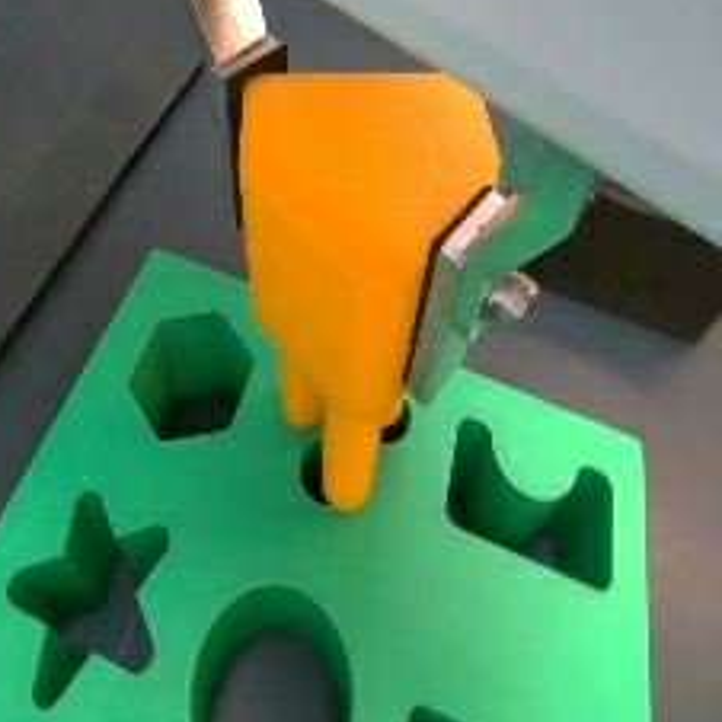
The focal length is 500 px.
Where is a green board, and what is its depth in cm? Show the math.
Position in the image: (432, 611)
Edge pixels: (4, 517), (643, 517)
Size in pixels = 643 - 4 = 639 px
Physical size ≈ 24.4 cm
Distance = focal length × physical size / size in pixels = 500 × 24.4 / 639 = 19.1 cm
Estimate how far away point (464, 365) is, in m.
0.28
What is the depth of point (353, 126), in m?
0.13
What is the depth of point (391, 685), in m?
0.16
